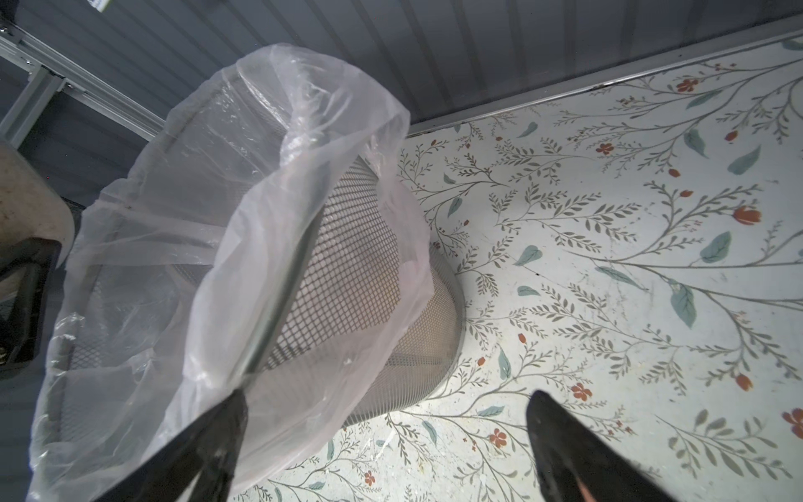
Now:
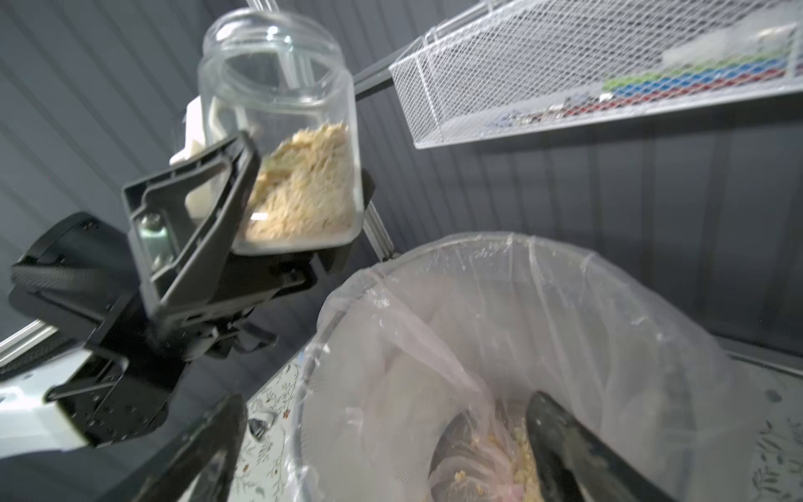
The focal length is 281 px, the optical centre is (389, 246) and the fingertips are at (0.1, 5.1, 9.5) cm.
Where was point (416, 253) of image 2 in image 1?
[149, 154]
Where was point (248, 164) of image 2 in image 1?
out of view
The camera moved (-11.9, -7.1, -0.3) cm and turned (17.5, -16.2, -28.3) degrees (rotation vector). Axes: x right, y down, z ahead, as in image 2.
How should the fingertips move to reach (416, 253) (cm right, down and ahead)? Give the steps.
Same point in image 1: (149, 154)
Lens distortion: small
Corrected for the turn = (149, 154) rotated by (-17.5, 16.2, 28.3) degrees = (308, 184)
Disparity in x = 308 − 416 = -108 px
Pixels from centre = 308 − 389 = -81 px
Depth = (focal length × move right − pixels from centre × move ahead) / disparity = (281 × (-11.9) − (-81) × (-0.3)) / (-108) = (-3343.9 − 24.3) / (-108) = -3368.2 / (-108) = 31.2 cm
Right of the camera = (x − centre x) × depth / focal length = (416 − 389) × 31.2 / 281 = 3.0 cm
Down from the camera = (y − centre y) × depth / focal length = (253 − 246) × 31.2 / 281 = 0.8 cm
From the fingertips = (right, down, depth) − fingertips = (3.0, 0.8, 31.2) − (0.1, 5.1, 9.5) = (2.9, -4.3, 21.7) cm
Between the fingers? no
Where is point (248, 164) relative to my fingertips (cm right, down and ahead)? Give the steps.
Same point in image 1: out of view, so can't triangulate
Depth by eye ≈ 11.7 cm
Right of the camera ≈ -5.8 cm
Down from the camera ≈ -3.2 cm
From the fingertips = (right, down, depth) − fingertips = (-5.8, -3.2, 11.7) − (0.1, 5.1, 9.5) = (-5.9, -8.3, 2.2) cm
Between the fingers? no
